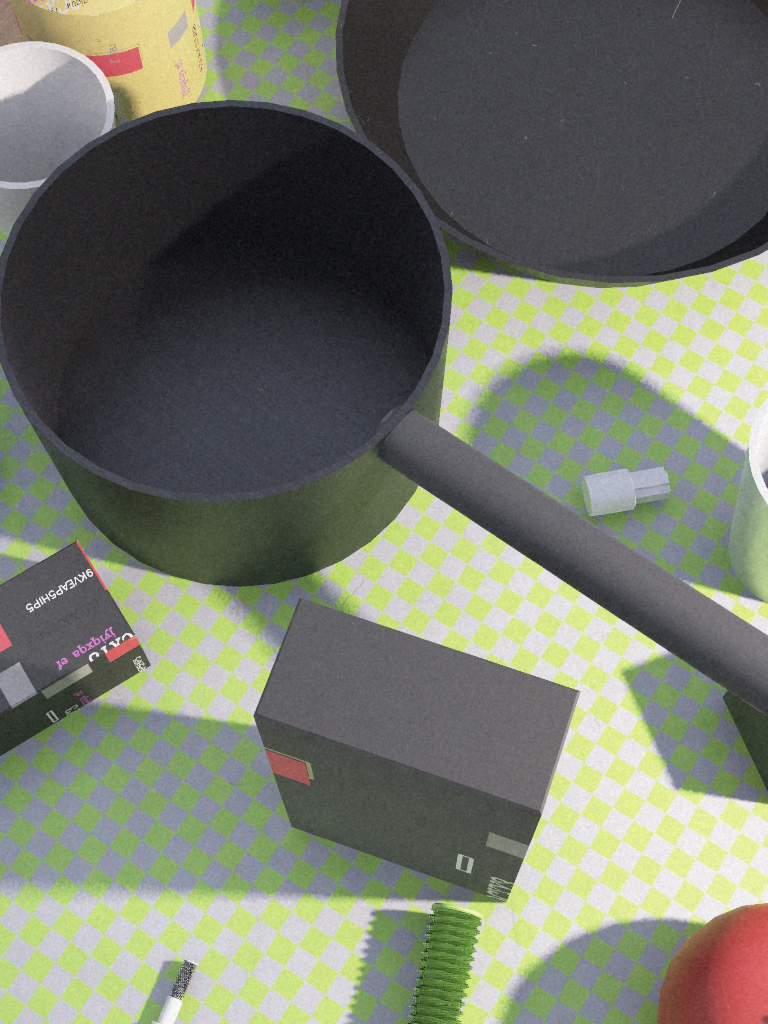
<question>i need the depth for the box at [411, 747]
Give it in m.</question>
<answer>~0.444 m.</answer>
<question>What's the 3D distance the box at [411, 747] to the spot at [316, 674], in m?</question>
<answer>~0.035 m.</answer>
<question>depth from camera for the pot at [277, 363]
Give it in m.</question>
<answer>~0.672 m.</answer>
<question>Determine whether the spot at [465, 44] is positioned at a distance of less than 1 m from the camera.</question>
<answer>Yep.</answer>
